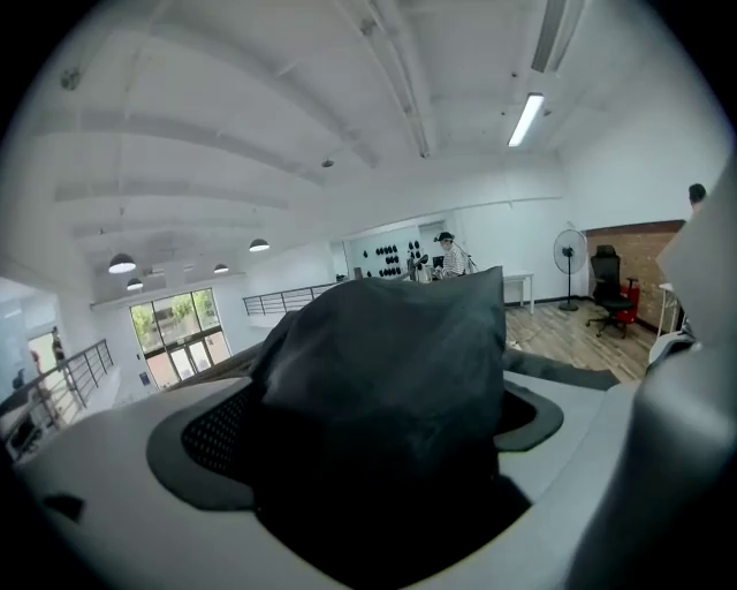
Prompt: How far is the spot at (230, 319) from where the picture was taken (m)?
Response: 6.09 m

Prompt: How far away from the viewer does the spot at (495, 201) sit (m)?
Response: 2.82 m

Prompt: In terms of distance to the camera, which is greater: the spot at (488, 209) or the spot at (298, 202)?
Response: the spot at (298, 202)

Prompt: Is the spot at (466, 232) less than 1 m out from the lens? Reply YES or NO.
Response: NO

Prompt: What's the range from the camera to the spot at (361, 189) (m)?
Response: 3.87 m

